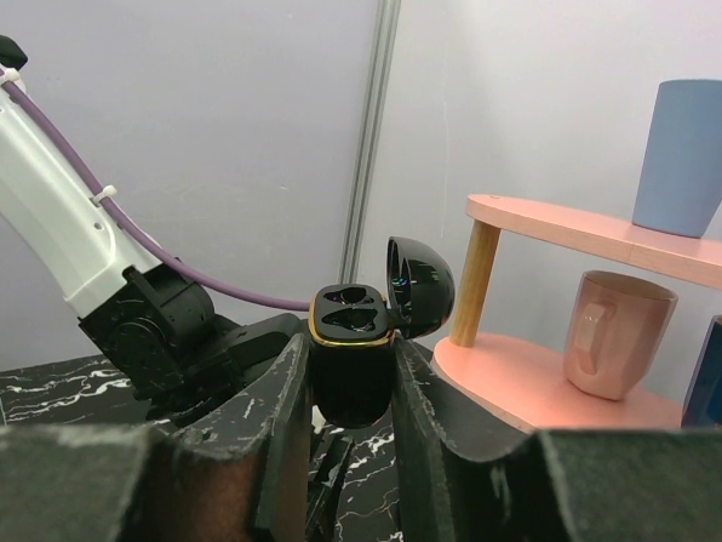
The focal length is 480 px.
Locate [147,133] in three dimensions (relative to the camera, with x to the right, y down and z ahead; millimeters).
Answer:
(-340, -217, 753)

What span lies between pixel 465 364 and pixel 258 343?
24.7cm

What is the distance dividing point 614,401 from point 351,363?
0.428 m

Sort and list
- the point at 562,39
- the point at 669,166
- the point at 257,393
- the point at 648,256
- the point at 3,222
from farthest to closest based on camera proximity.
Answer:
the point at 562,39
the point at 3,222
the point at 669,166
the point at 648,256
the point at 257,393

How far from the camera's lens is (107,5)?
0.670 m

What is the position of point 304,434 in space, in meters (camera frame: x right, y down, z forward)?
(-0.013, 0.037, 0.107)

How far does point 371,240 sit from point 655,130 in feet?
2.248

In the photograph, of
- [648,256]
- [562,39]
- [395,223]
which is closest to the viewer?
[648,256]

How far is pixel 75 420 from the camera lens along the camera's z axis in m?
0.601

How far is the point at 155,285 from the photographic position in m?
0.317

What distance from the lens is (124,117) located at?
2.380 feet

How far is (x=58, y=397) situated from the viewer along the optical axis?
640 mm

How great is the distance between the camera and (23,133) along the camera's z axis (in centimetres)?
30.4

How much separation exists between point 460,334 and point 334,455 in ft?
0.658

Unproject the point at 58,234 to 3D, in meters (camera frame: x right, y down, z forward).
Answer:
(-0.198, -0.024, 0.308)

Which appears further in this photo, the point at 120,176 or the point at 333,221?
the point at 333,221

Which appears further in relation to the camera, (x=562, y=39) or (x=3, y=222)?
(x=562, y=39)

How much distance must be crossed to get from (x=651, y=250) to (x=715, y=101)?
166 mm

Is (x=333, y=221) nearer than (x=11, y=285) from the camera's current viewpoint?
No

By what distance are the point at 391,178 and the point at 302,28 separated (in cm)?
33.0

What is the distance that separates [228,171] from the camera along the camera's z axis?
2.823 ft

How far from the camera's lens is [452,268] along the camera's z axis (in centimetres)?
91.2

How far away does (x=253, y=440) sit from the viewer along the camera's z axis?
0.071 meters
